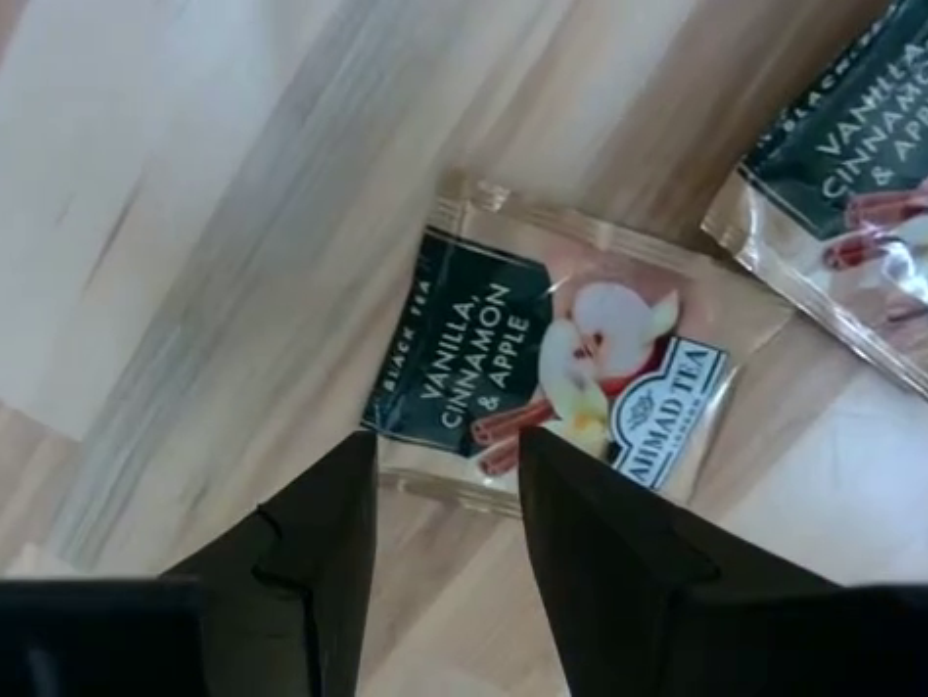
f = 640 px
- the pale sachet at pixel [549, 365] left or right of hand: Right
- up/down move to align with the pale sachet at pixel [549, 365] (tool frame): 8 mm up
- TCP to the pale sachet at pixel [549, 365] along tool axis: 25 mm
